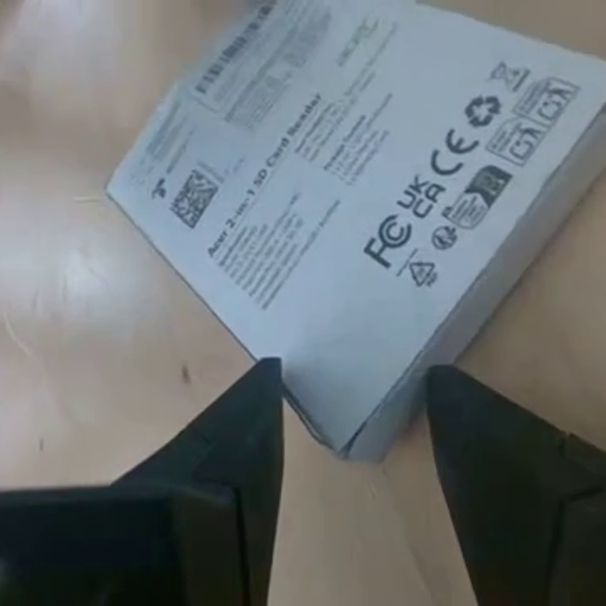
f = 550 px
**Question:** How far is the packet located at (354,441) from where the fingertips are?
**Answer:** The packet is 0.012 m away.

